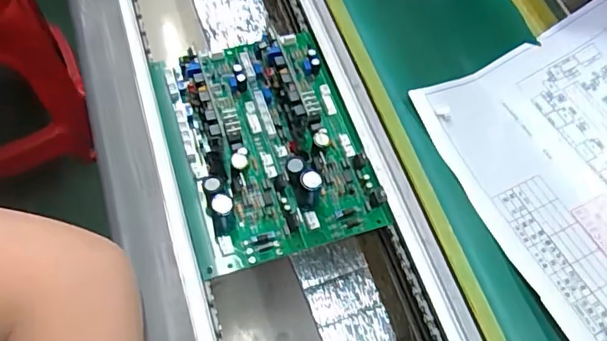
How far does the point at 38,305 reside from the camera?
0.26 metres

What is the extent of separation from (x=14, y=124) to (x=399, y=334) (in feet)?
3.03

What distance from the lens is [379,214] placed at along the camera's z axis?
0.36 meters

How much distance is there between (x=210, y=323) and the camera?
12.54 inches

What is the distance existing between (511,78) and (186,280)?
0.29 m

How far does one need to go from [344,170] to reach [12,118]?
2.937 ft

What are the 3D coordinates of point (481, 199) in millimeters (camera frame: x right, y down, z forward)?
(126, 20, 366)

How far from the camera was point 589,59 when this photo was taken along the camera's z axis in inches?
15.78

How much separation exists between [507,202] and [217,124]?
210 millimetres

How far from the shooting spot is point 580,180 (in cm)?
36.8

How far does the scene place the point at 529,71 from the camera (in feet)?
1.35

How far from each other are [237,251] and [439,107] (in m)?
0.18

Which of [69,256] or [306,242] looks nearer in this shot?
[69,256]

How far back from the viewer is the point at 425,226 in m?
0.35

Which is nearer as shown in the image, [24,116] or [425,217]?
[425,217]

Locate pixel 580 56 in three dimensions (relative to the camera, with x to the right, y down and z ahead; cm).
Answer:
(21.6, -8.9, 40.3)

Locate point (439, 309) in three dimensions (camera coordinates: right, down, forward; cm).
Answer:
(8.8, 9.0, 33.3)

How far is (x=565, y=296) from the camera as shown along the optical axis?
0.33 metres

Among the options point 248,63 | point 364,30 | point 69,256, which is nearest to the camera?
point 69,256

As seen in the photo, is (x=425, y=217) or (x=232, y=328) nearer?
(x=425, y=217)

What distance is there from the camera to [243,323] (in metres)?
0.42

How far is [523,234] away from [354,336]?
0.16m

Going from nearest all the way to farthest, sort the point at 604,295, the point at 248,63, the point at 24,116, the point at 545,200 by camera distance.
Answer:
the point at 604,295 < the point at 545,200 < the point at 248,63 < the point at 24,116
